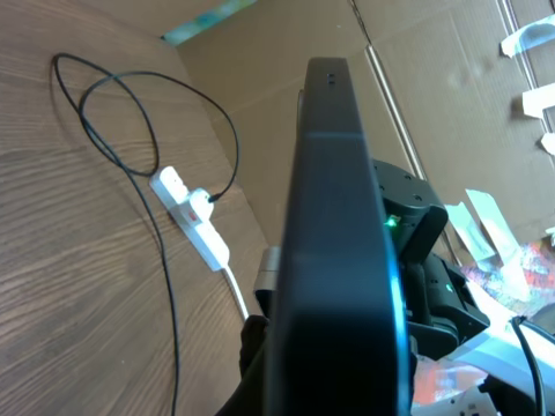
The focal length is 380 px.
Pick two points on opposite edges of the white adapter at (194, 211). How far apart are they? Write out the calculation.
Real size ≈ 20.0 cm
Edge pixels: (163, 169), (228, 257)
Apparent size = √((228 − 163)² + (257 − 169)²) = 109 px
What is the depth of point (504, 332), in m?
0.32
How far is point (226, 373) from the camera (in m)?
0.60
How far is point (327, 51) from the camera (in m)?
0.90
